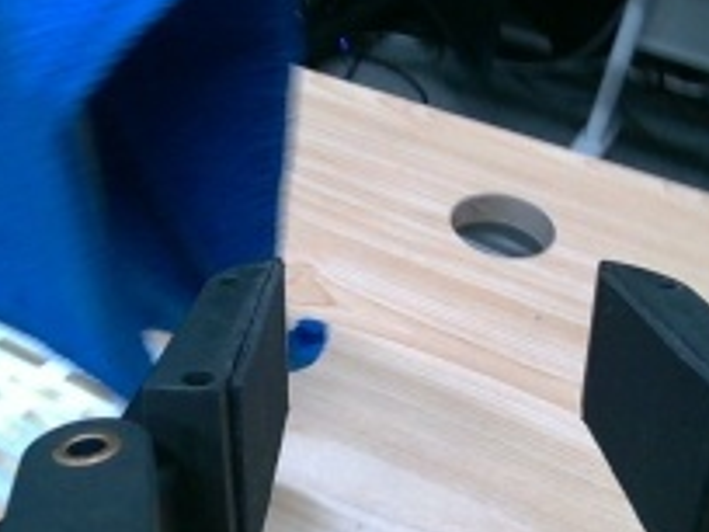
The depth at the surface at column 404, row 116 is 42.8 cm.
In this image, the depth of the surface at column 689, row 255 is roughly 34.7 cm.
Of the surface at column 568, row 78 and the surface at column 425, row 453, the one sitting further away is the surface at column 568, row 78.
Seen from the camera, the surface at column 599, row 22 lies at a depth of 183.0 cm.
In camera coordinates, the surface at column 436, row 269 has a depth of 32.9 cm.
The estimated distance from the surface at column 425, row 453 to the surface at column 689, row 255 is 17.5 cm.
The depth at the surface at column 582, row 481 is 25.0 cm.
